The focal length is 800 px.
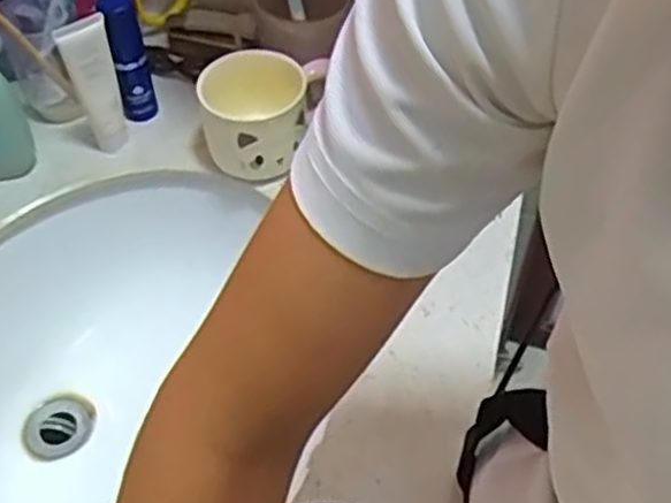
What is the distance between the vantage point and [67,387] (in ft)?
2.54

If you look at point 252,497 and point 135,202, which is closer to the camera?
point 252,497

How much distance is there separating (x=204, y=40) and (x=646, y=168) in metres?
0.69

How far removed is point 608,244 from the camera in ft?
0.73

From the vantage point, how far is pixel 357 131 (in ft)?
0.83

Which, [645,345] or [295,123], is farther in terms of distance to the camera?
[295,123]

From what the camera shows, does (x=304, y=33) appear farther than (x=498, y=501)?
Yes

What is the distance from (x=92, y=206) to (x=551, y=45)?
0.59 m

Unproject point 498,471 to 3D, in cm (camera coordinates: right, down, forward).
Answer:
(9.1, 12.3, 44.6)

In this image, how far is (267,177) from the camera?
0.71 m

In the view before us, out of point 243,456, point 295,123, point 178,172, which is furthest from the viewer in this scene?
point 178,172

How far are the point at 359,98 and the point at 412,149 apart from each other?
2.4 centimetres

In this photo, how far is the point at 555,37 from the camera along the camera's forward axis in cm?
20.6

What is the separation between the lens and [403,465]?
54.9 centimetres

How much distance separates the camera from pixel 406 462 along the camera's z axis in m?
0.55

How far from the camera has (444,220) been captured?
0.852 ft

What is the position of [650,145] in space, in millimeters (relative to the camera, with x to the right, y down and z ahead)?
(77, -26, 195)

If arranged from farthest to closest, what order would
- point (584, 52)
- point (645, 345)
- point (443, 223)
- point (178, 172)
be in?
point (178, 172) > point (443, 223) > point (645, 345) > point (584, 52)

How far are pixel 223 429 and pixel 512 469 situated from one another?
0.19 meters

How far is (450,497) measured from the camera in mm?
547

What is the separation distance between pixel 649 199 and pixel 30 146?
637mm

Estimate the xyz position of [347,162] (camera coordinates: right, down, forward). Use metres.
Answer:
(0.004, -0.029, 0.259)

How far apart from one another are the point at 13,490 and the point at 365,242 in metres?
0.67
